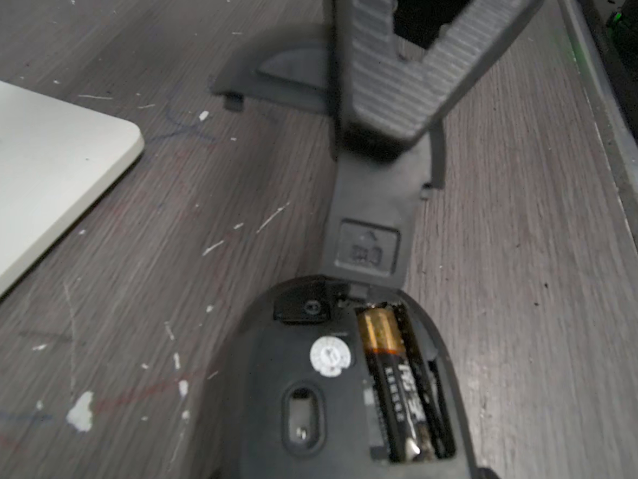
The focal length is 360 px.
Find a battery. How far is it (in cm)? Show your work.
Pixel: (402, 409)
Endpoints: (376, 307), (414, 461)
Size in pixels = √((414 − 376)² + (461 − 307)²) = 159 px
Physical size ≈ 3.7 cm
Depth = focal length × physical size ÷ size in pixels = 360 × 3.7 ÷ 159 = 8.4 cm
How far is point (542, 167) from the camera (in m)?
0.184
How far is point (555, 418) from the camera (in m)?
0.118
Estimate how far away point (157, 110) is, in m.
0.181
